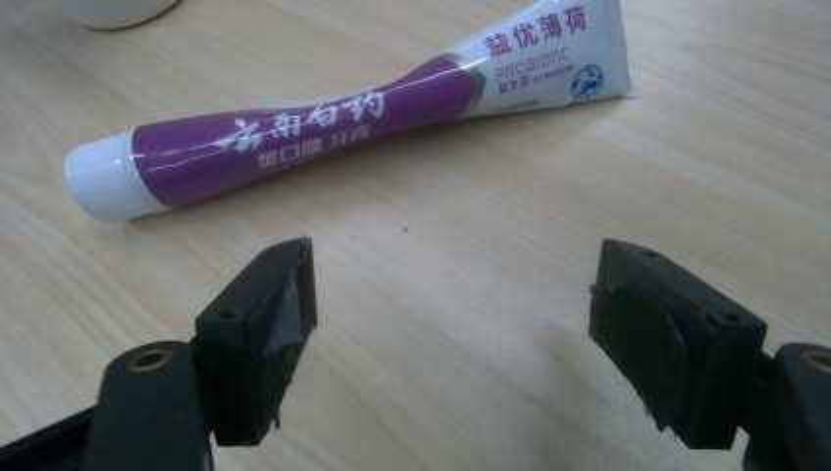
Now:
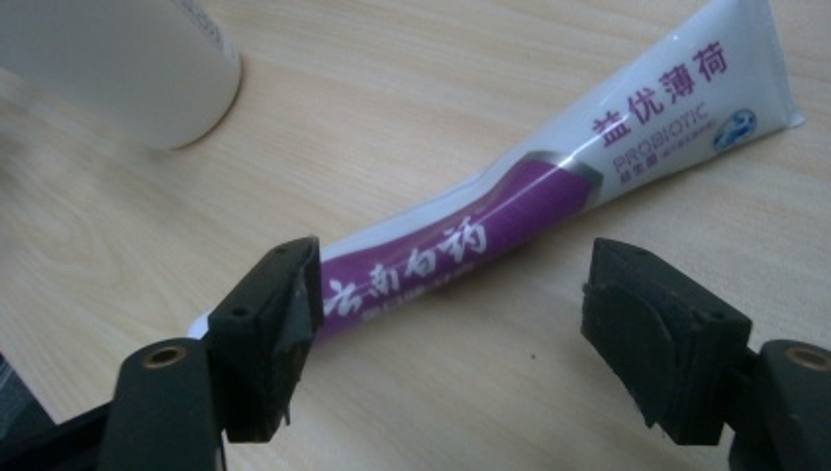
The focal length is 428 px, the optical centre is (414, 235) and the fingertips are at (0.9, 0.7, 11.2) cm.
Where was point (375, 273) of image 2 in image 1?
[279, 117]
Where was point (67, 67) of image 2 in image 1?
out of view
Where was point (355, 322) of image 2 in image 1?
[248, 164]
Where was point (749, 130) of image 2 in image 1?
[597, 86]
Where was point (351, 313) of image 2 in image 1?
[249, 150]
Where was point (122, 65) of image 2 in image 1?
out of view
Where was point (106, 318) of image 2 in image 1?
out of view
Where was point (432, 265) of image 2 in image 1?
[332, 117]
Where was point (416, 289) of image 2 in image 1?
[314, 140]
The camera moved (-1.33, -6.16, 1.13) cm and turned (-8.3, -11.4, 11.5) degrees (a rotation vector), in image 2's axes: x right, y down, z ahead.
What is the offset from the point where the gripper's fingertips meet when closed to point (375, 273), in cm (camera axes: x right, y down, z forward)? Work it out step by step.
In image 1: (279, 117)
Lens distortion: small
Corrected for the turn = (279, 117) rotated by (8.3, 11.4, -11.5) degrees = (337, 76)
Shift in y = 76 - 273 = -197 px
Pixels from centre = 76 - 235 = -159 px
Depth = (focal length × move down - pixels from centre × move ahead) / shift = (428 × (-6.16) - (-159) × 1.13) / (-197) = (-2636.48 - (-179.67)) / (-197) = -2456.81 / (-197) = 12.5 cm
Right of the camera = (x - centre x) × depth / focal length = (375 - 414) × 12.5 / 428 = -1.1 cm
Down from the camera = (y - centre y) × depth / focal length = (273 - 235) × 12.5 / 428 = 1.1 cm
From the fingertips = (right, down, depth) - fingertips = (-1.1, 1.1, 12.5) - (0.9, 0.7, 11.2) = (-2.0, 0.4, 1.3) cm
If I closed now, would that point be between the fingertips? maybe
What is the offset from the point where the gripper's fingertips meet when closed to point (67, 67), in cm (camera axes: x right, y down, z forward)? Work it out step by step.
In image 1: out of view, so can't triangulate
Depth ≈ 15.9 cm
Right of the camera = (x - centre x) × depth / focal length = (67 - 414) × 15.9 / 428 = -12.9 cm
Down from the camera = (y - centre y) × depth / focal length = (67 - 235) × 15.9 / 428 = -6.2 cm
From the fingertips = (right, down, depth) - fingertips = (-12.9, -6.2, 15.9) - (0.9, 0.7, 11.2) = (-13.8, -6.9, 4.7) cm
If I closed now, would that point be between the fingertips? no
